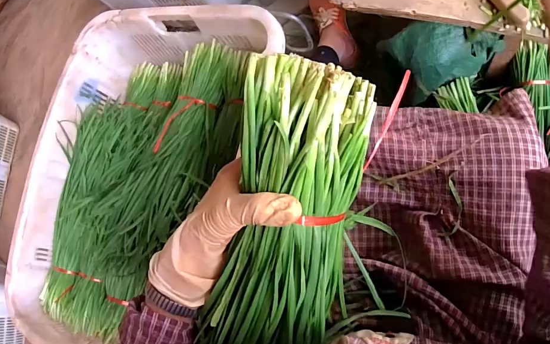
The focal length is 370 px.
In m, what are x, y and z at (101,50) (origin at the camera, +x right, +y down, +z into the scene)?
(-0.385, -0.263, 0.718)

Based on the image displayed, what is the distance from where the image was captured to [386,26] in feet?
3.063

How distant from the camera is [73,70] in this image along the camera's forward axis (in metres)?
0.666

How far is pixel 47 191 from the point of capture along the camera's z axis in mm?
663

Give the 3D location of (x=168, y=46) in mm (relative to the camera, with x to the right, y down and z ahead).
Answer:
(-223, -258, 716)

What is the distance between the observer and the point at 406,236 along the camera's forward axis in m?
0.441

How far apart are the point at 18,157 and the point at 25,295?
0.819 metres

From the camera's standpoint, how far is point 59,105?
0.651 meters

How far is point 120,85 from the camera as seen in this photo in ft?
2.582

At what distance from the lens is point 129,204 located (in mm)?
581

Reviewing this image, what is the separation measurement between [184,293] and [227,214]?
8.5cm

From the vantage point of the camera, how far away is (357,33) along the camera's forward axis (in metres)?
0.933

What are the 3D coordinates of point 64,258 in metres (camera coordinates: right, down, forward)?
(-0.427, 0.184, 0.650)

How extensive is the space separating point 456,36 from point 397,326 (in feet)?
1.479

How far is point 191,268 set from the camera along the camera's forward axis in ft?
0.913
